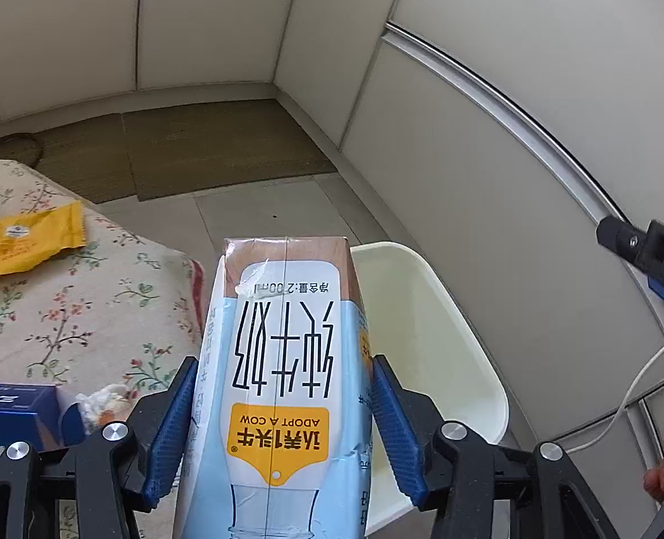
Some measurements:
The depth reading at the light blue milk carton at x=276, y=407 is 8.9 centimetres.
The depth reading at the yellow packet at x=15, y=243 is 20.6 centimetres.
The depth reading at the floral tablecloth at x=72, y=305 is 21.0 centimetres.
